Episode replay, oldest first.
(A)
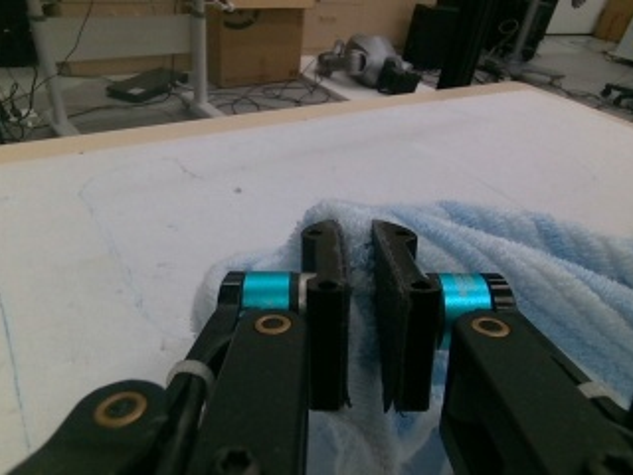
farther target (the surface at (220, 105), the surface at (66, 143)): surface at (220, 105)
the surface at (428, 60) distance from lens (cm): 283.0
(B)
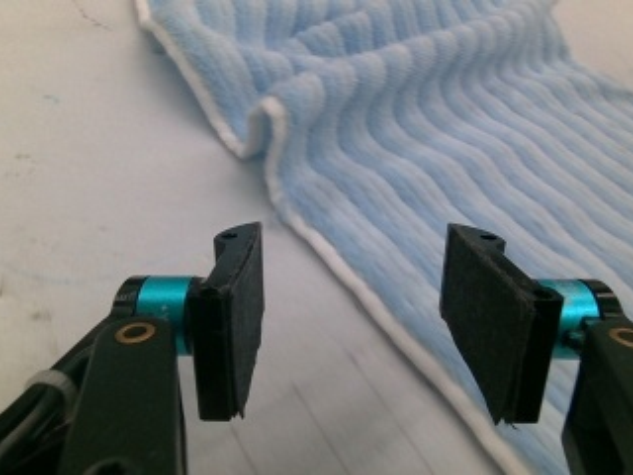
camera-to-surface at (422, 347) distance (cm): 13.6
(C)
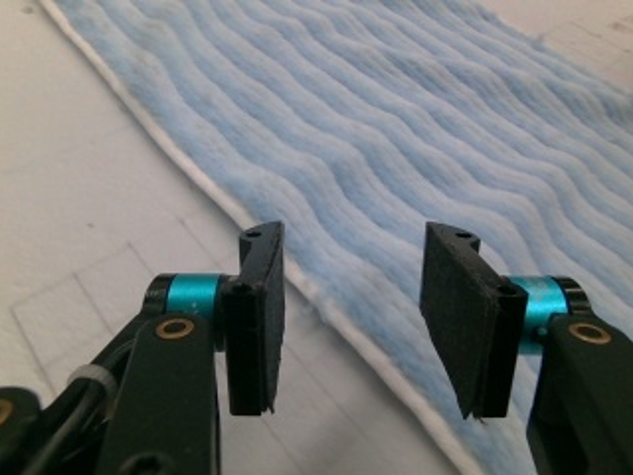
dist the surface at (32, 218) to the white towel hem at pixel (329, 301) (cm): 11.0
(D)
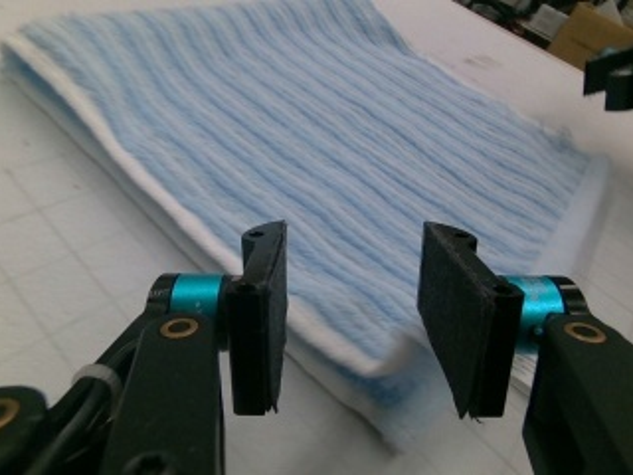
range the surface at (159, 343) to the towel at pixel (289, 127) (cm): 18.3
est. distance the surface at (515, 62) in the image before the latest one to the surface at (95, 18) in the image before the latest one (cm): 25.6
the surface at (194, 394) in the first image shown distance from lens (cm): 6.2
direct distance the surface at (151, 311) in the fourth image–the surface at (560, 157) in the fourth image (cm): 31.6
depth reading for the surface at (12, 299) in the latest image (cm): 12.5
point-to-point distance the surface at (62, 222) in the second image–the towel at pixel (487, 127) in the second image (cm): 20.1
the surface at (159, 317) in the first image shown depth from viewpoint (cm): 20.0
